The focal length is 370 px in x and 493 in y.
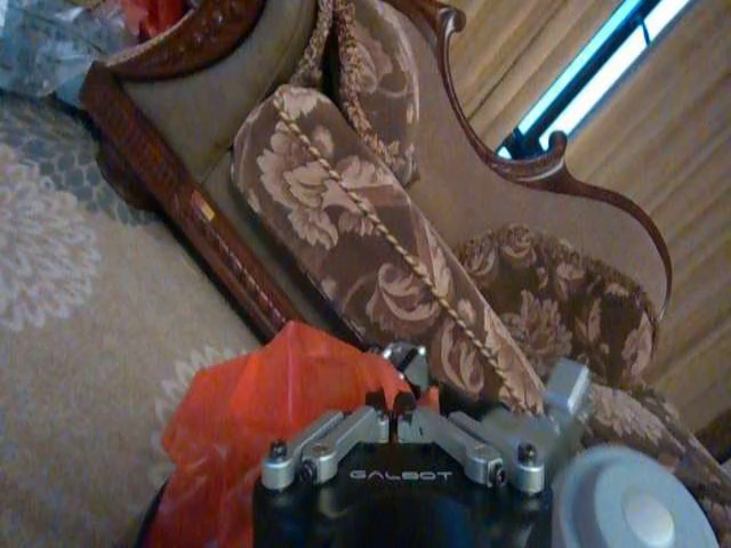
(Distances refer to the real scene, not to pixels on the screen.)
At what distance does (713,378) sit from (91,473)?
10.310 ft

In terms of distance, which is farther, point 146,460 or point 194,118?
point 194,118

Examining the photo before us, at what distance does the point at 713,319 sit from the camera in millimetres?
2234

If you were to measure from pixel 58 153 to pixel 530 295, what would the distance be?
4.522 feet

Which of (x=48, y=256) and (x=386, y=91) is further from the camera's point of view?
(x=386, y=91)

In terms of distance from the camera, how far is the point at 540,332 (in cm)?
135.8

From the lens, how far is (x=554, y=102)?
7.055ft

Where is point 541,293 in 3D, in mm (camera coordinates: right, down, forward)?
(622, 48, 1355)

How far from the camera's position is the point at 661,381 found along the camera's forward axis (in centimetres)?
240.4

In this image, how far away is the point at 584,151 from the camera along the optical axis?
2.048 meters

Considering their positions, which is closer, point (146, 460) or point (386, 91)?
point (146, 460)

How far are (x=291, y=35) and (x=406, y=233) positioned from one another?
0.369 meters

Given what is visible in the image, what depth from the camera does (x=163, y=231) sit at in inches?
34.93

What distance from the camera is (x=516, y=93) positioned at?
198.7cm

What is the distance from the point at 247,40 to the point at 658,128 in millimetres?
2222

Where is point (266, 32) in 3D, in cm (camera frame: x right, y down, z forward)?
(-20.4, -35.5, 71.8)

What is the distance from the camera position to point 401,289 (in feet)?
2.430

